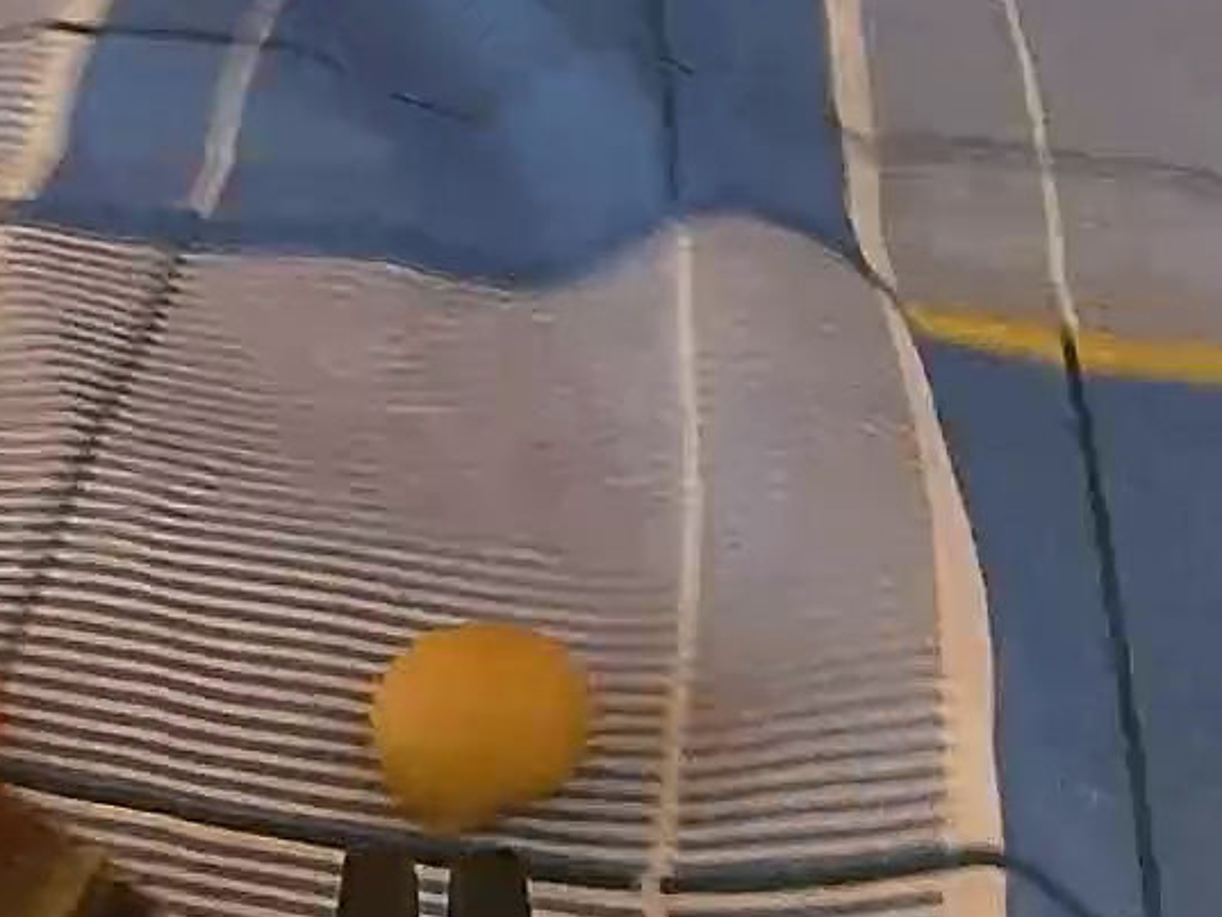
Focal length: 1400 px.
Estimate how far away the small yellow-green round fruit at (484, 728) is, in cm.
17.1
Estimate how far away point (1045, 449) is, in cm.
21.1
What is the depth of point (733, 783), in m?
0.171
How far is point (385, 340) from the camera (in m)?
0.232
